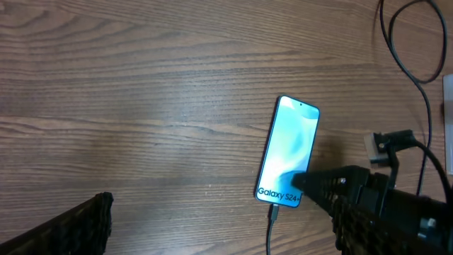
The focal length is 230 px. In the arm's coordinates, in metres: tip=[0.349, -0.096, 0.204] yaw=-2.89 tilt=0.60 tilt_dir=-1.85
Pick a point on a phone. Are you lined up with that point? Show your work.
Phone: pixel (296, 115)
Going straight down, the gripper lands at: (172, 161)
Gap right in the picture ≈ 0.179 m
Gap up in the picture ≈ 0.066 m
Picture right, in the arm's axes = (cos(yaw), sin(yaw)) = (cos(-2.89), sin(-2.89)) = (-0.969, -0.249)
Picture up, in the arm's axes = (-sin(yaw), cos(yaw)) = (0.249, -0.969)
Move = gap right × picture right + gap up × picture up = 0.179 × (-0.969, -0.249) + 0.066 × (0.249, -0.969) = (-0.157, -0.109) m
New position = tip + move = (0.349, -0.096) + (-0.157, -0.109) = (0.192, -0.205) m
Distance to move = √((-0.157)² + (-0.109)²) = 0.191 m
Lined up (within 0.02 m)? 0.191 ≥ 0.02, so no
